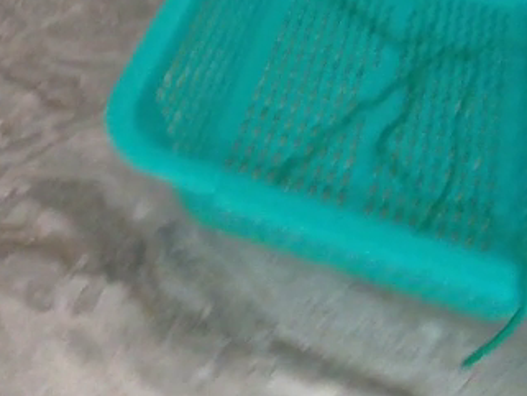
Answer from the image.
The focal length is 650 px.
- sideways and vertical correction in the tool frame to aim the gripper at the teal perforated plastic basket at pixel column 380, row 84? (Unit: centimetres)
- Aligning the claw with the teal perforated plastic basket at pixel column 380, row 84 in the gripper frame takes 9.8 centimetres to the right and 9.3 centimetres down.
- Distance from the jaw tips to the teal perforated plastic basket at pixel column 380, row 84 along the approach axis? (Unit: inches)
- It's 14.1 inches.
